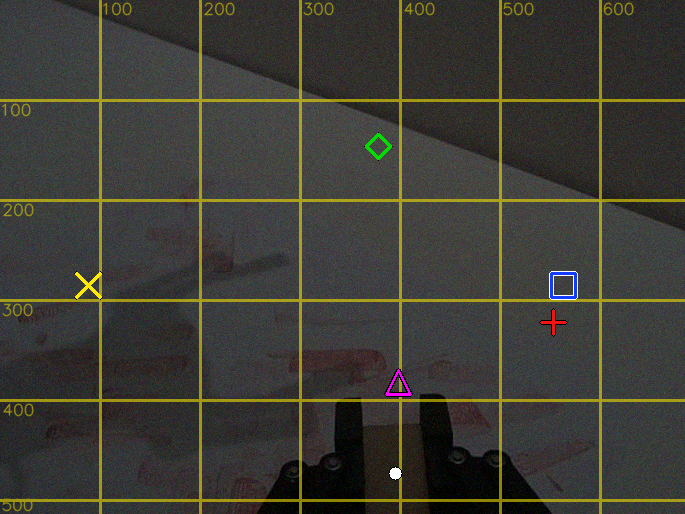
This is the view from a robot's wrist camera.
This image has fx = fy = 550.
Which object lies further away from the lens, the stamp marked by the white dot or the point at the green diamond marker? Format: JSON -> {"estimate": "point at the green diamond marker"}
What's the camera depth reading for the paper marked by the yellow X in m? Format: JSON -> {"estimate_m": 0.270}
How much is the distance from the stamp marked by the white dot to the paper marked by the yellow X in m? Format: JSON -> {"estimate_m": 0.191}
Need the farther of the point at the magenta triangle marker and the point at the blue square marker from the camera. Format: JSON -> {"estimate": "point at the blue square marker"}
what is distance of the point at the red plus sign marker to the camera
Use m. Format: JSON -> {"estimate_m": 0.256}
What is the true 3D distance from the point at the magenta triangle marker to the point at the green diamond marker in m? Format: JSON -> {"estimate_m": 0.213}
